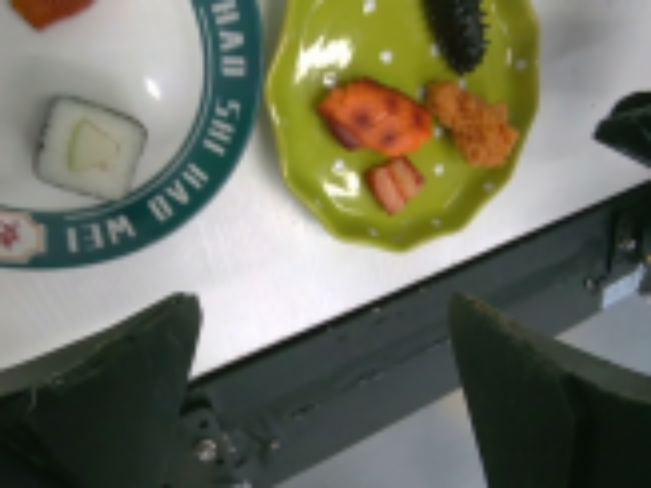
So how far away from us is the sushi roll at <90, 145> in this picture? 0.198 m.
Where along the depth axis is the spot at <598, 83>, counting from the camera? 0.359 m.
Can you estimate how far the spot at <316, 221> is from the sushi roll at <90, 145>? 0.141 m.
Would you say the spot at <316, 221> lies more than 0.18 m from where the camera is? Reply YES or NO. YES.
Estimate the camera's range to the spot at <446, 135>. 0.301 m.
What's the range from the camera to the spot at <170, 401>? 0.121 m.
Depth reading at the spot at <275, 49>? 0.241 m.
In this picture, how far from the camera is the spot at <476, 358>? 0.121 m.
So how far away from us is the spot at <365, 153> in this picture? 0.280 m.
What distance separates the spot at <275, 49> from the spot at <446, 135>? 0.129 m.
